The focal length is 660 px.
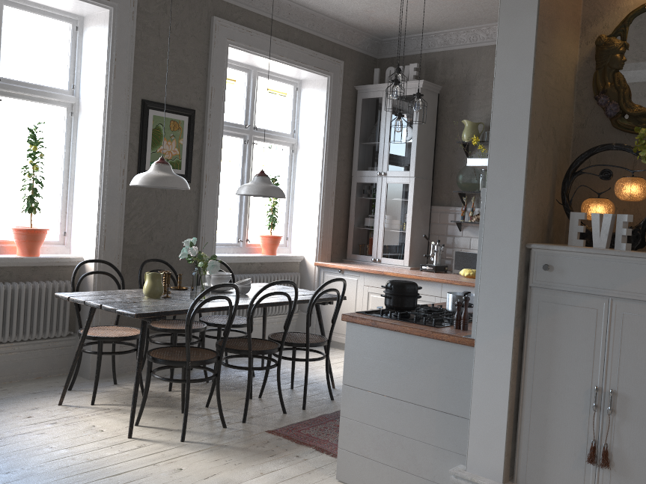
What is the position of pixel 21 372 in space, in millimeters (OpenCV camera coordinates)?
(-2187, 944, 4844)

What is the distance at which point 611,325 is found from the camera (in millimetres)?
2525

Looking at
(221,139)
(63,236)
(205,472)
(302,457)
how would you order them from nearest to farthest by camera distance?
1. (205,472)
2. (302,457)
3. (63,236)
4. (221,139)

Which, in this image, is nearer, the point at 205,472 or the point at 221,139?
the point at 205,472

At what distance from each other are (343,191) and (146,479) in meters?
4.38

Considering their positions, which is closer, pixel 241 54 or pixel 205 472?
pixel 205 472

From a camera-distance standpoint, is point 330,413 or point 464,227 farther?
point 464,227

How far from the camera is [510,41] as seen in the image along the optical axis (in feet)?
9.03

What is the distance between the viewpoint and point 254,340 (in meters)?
4.64

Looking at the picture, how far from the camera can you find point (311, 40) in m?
6.59

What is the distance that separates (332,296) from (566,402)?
8.59 ft

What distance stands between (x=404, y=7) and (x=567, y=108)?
3.45 m

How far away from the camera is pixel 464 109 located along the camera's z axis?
673 centimetres

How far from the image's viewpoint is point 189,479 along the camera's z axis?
3310mm

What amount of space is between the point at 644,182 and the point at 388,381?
1.45 metres

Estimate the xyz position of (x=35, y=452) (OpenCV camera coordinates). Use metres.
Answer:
(-1.51, 1.11, 3.53)

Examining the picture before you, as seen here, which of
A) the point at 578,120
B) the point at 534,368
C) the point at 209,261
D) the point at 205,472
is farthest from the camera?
the point at 209,261

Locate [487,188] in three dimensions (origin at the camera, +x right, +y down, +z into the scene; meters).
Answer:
(0.70, -0.23, 2.82)

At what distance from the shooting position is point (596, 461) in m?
2.56

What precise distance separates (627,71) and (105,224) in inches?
146

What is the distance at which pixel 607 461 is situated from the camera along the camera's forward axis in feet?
8.28

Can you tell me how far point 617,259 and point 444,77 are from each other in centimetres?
473

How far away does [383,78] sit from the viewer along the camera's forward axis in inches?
291
